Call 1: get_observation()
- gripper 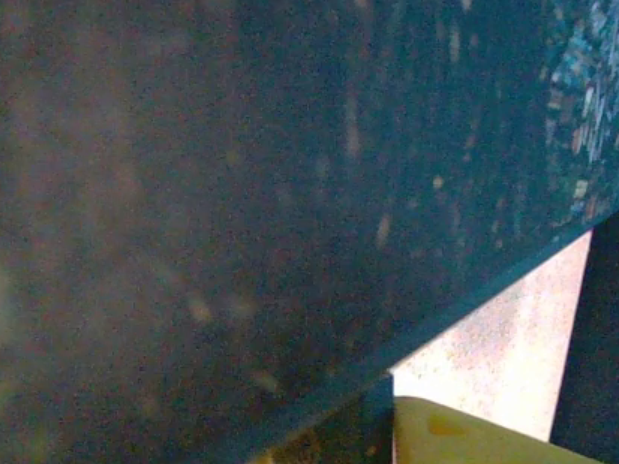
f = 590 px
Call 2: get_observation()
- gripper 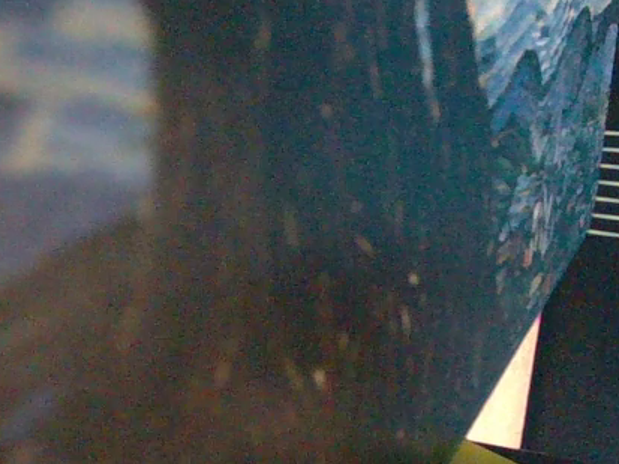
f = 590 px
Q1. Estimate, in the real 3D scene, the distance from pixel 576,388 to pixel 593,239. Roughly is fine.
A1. approx 16 cm

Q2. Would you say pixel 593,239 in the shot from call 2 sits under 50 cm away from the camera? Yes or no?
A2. No.

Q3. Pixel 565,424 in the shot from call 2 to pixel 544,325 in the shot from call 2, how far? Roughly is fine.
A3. Roughly 11 cm.

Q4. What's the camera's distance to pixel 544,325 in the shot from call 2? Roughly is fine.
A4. Pixel 544,325 in the shot from call 2 sits about 65 cm away.

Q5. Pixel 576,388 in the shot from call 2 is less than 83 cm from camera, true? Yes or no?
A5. Yes.

